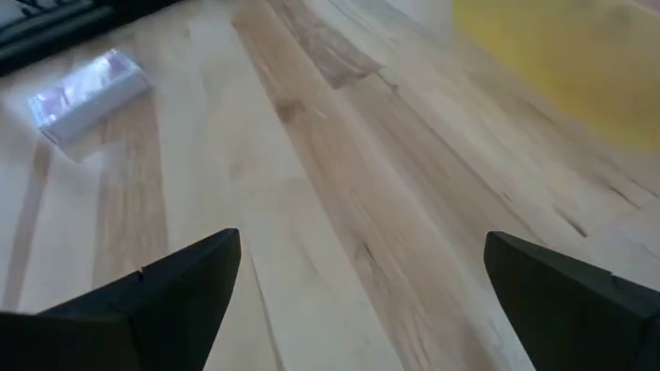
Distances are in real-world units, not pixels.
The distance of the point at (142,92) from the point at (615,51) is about 13.2 inches.
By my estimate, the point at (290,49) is 11.5 inches from the camera.
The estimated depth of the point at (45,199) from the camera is 9.7 inches.
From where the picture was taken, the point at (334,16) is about 12.1 inches away.
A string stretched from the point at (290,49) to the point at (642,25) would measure 8.9 inches.
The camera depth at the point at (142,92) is 12.1 inches.
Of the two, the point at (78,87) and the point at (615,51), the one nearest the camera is the point at (615,51).
